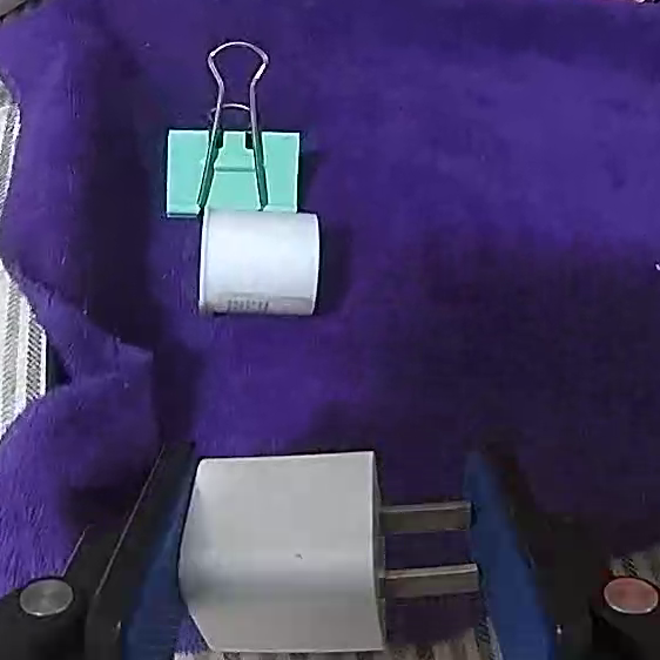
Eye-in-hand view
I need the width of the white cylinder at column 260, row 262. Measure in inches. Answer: 1.2in
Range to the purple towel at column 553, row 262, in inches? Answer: Looks like 9.2in.
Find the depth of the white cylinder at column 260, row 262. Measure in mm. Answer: Maybe 186mm.
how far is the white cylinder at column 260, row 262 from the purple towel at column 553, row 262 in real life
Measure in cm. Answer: Straight line: 10.4cm.
